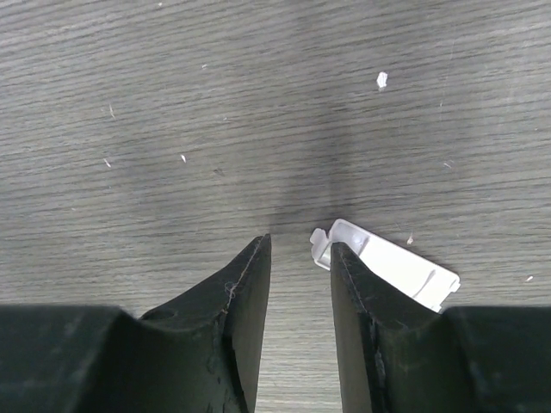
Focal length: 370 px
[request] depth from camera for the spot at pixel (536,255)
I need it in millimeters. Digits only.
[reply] 133
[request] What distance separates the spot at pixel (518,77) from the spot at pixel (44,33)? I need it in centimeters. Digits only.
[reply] 16.4
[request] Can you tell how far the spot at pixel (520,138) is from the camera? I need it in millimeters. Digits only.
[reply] 117
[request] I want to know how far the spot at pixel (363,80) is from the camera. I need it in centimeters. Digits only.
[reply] 12.1
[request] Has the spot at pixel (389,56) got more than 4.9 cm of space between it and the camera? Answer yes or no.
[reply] Yes
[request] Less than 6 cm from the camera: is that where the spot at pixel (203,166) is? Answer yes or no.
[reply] No
